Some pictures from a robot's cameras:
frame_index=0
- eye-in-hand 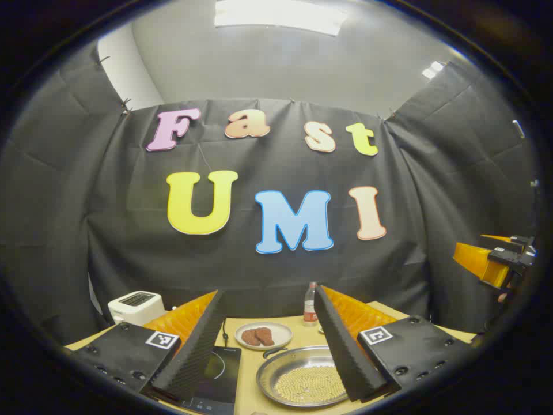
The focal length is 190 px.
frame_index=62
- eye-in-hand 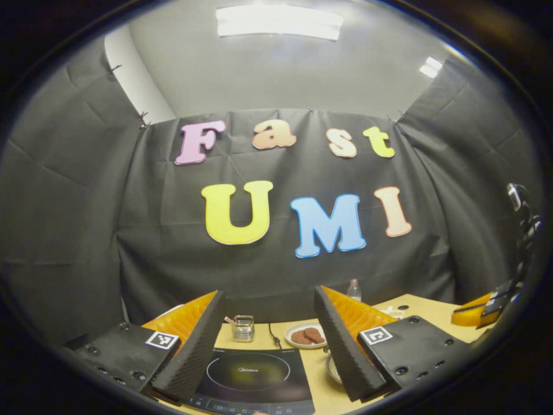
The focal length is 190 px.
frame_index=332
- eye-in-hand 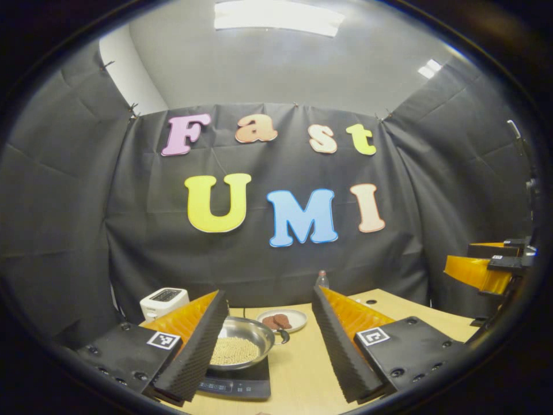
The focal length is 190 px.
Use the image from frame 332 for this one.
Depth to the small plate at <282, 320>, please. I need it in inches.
25.4 inches

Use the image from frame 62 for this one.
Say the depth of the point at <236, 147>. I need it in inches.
39.9 inches

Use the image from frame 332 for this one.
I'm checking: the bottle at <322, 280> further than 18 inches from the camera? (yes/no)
yes

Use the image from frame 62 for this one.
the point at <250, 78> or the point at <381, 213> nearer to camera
the point at <381, 213>

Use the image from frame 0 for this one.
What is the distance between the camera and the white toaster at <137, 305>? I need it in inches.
15.9 inches

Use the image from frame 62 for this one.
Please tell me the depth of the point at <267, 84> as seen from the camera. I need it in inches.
75.7 inches

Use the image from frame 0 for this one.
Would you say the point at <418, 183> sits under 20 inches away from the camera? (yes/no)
no

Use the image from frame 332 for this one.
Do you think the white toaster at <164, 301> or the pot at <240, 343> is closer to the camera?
the pot

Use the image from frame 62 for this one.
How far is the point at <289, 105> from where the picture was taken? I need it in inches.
87.6 inches

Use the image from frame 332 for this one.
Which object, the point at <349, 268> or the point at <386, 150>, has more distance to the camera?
the point at <386, 150>

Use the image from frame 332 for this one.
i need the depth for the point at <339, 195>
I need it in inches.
41.0 inches

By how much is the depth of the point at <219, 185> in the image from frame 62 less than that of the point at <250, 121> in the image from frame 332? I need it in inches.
6.1 inches

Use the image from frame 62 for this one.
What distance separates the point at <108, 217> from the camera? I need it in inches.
26.6 inches

